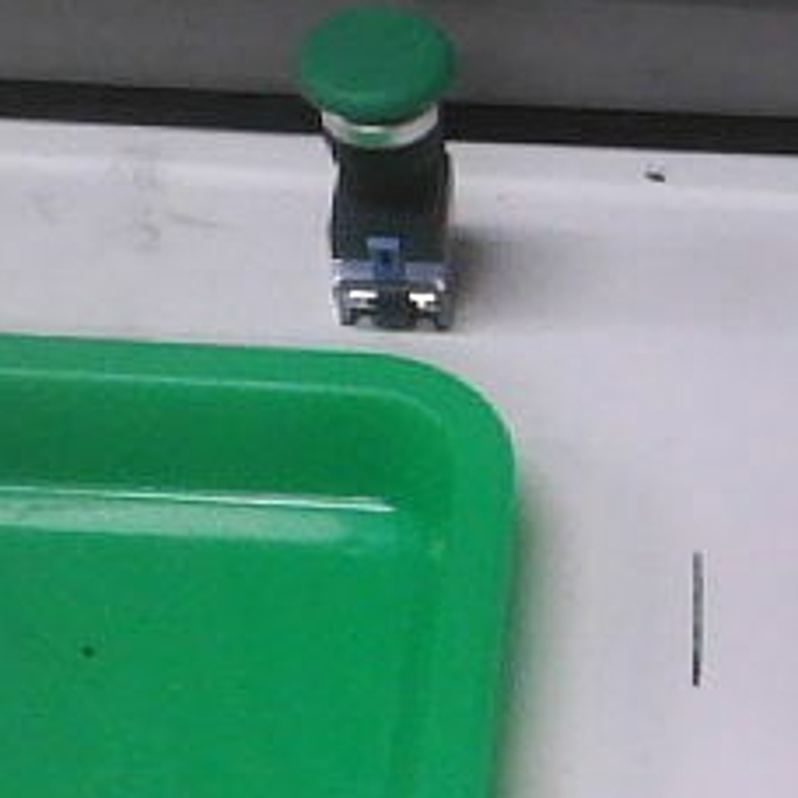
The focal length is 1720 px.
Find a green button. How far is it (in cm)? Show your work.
Position in the image: (376, 61)
Opposite edges: (299, 66), (453, 66)
Size in the image = 453 − 299 = 154 px
Real size ≈ 3.6 cm
Distance = focal length × real size / size in the image = 1720 × 3.6 / 154 = 40.2 cm
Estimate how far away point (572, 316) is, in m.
0.460
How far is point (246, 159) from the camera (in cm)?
49.5
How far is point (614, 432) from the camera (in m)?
0.435
